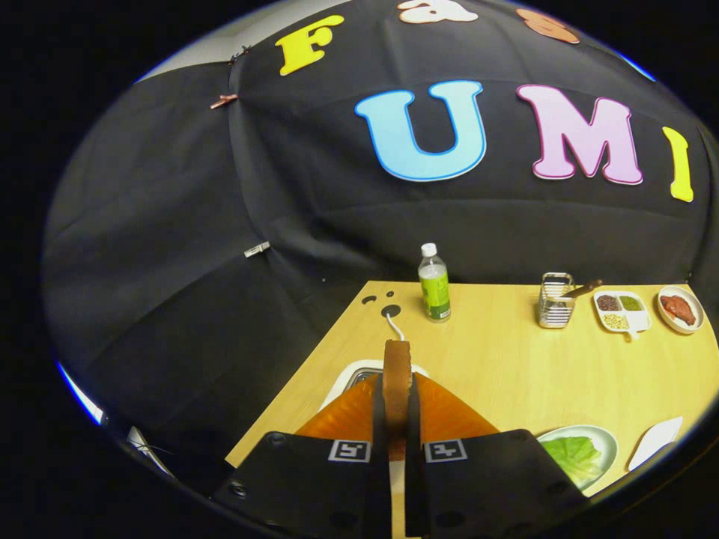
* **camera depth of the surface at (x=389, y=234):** 27.6 in
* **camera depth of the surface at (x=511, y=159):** 17.1 in
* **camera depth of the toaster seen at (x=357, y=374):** 11.9 in
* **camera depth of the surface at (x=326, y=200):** 28.5 in
